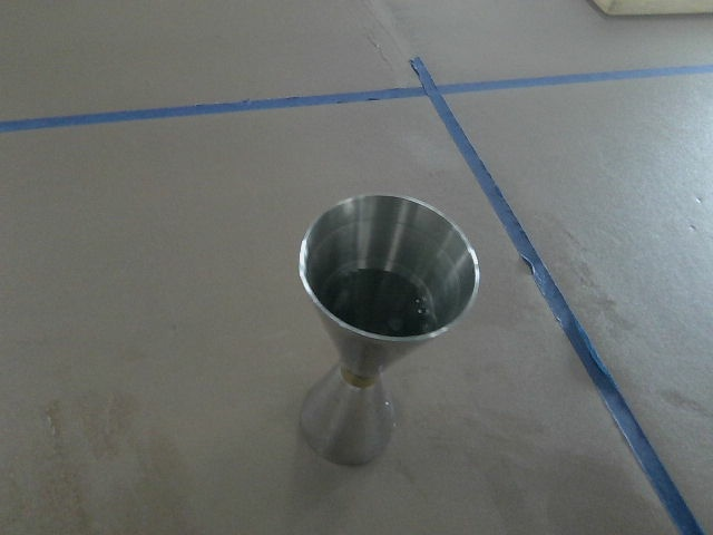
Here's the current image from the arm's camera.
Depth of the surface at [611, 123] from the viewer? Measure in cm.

The camera is 38.4 cm from the surface at [611, 123].

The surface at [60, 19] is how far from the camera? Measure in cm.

The surface at [60, 19] sits about 38.3 cm away.

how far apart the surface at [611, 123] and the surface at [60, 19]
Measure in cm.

41.6 cm

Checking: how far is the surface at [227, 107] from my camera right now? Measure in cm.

Approximately 34.6 cm.

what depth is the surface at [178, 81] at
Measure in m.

I'd estimate 0.356 m.

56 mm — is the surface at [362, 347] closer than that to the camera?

no

